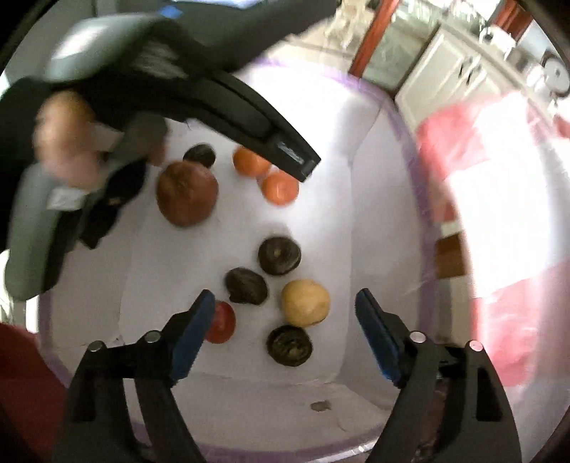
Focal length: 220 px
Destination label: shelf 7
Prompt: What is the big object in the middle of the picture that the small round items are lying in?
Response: It is a pale, open container with a purple rim.

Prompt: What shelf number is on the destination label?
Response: The label says shelf 7.

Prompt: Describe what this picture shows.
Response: A wrist or hand-held camera looks down past black gripper fingers into a pale container holding small rounded items that look like fruit or vegetables, with another black device reaching in from the upper left.

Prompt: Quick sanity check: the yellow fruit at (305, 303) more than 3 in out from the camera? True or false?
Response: True

